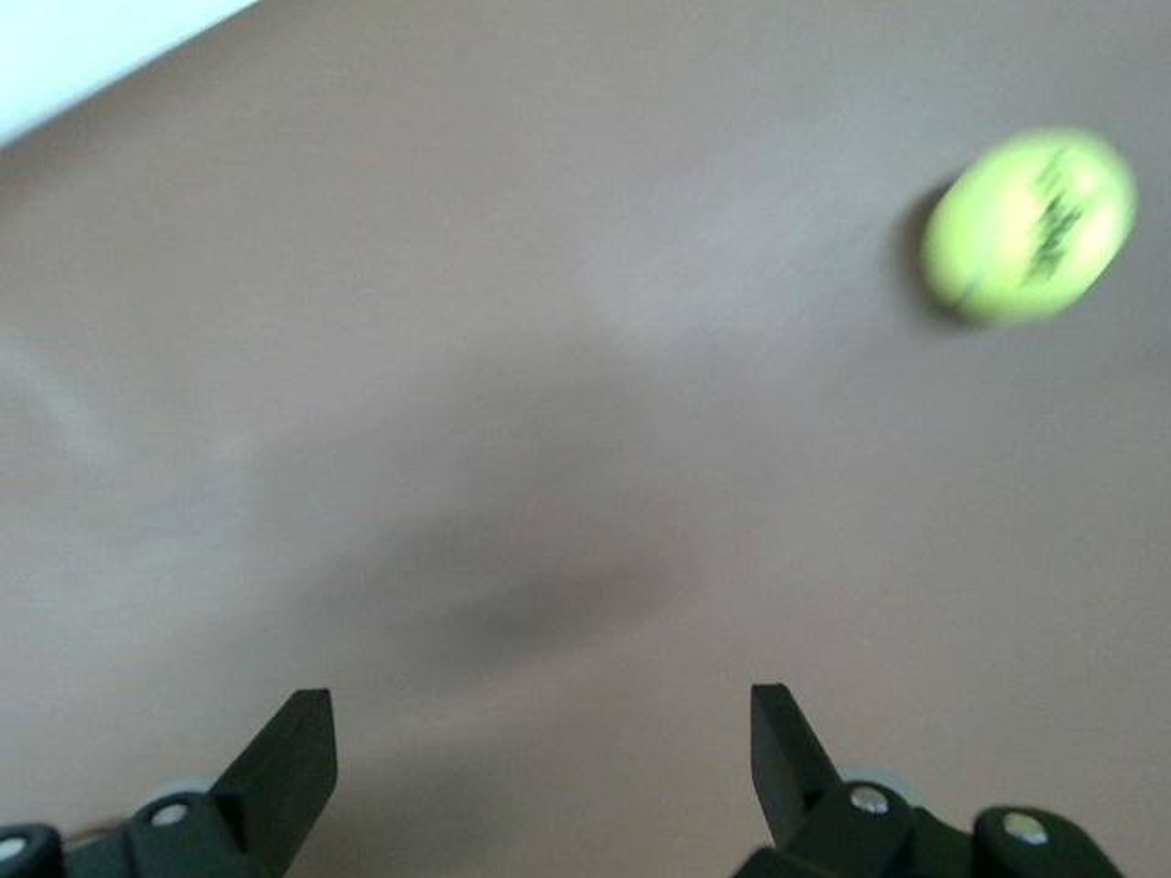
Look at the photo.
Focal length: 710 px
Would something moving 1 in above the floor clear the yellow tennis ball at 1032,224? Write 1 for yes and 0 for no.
0
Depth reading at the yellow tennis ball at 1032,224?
10.4 in
